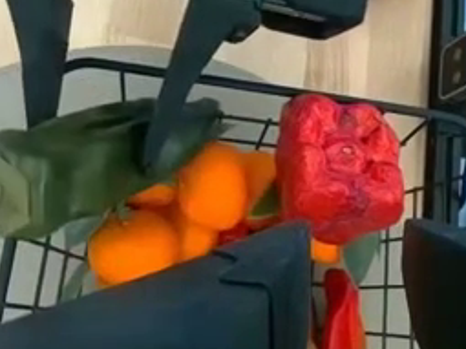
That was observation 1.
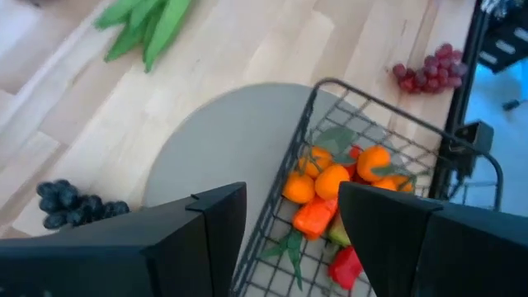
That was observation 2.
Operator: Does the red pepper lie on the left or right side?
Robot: right
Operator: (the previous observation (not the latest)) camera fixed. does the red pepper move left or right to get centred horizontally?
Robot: left
